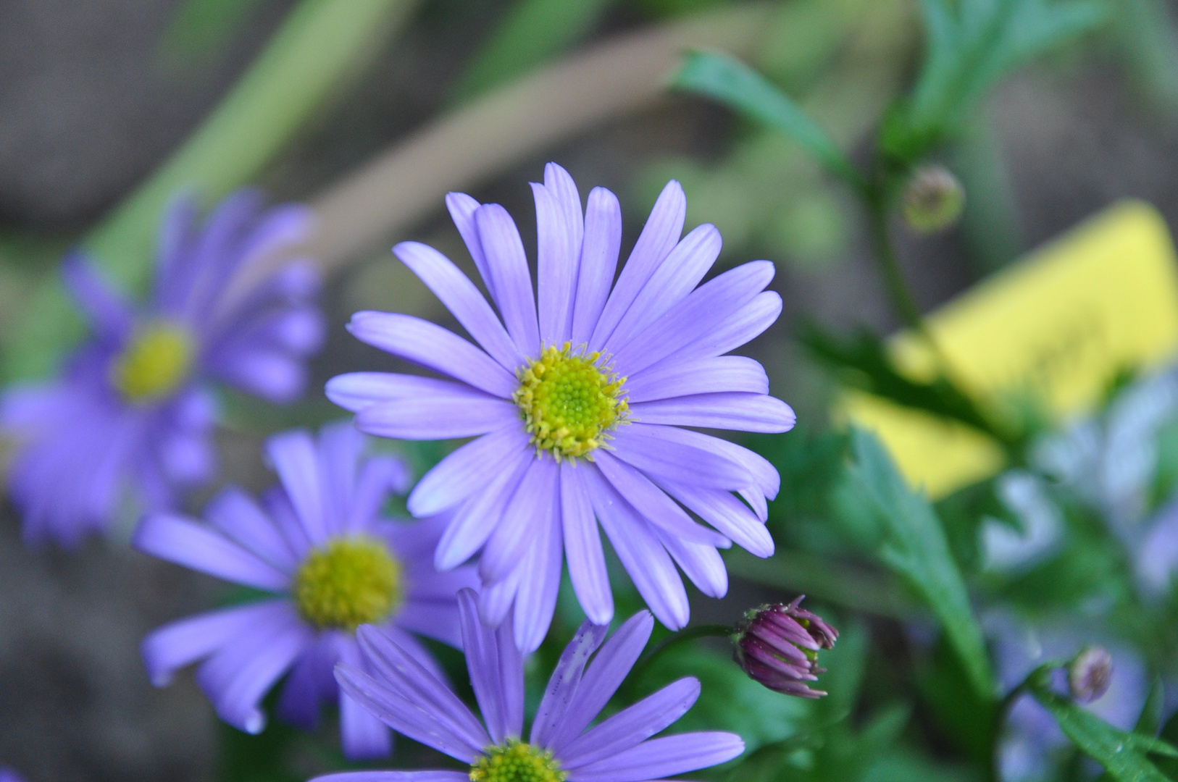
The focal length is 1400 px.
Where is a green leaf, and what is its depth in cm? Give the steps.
Pixel: (920, 552)
Opposite edges: (854, 430), (993, 691)
Size in the image = sqrt((993 - 854)^2 + (691 - 430)^2) = 296 px
Physical size: about 2.3 cm
Distance = focal length * physical size / size in the image = 1400 * 2.3 / 296 = 10.9 cm
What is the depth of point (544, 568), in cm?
8.9
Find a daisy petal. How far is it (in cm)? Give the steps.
Pixel: (432, 350)
Opposite edges: (352, 316), (519, 384)
Size in the image = sqrt((519 - 352)^2 + (384 - 316)^2) = 180 px
Physical size: about 1.2 cm
Distance = focal length * physical size / size in the image = 1400 * 1.2 / 180 = 9.3 cm
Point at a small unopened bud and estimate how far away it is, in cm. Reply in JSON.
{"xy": [782, 646], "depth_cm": 8.9}
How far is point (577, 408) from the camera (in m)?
0.098
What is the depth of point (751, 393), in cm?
9.5
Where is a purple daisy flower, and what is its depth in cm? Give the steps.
Pixel: (582, 404)
Opposite edges: (532, 185), (671, 627)
Size in the image = sqrt((671 - 532)^2 + (627 - 185)^2) = 463 px
Physical size: about 3.1 cm
Distance = focal length * physical size / size in the image = 1400 * 3.1 / 463 = 9.4 cm
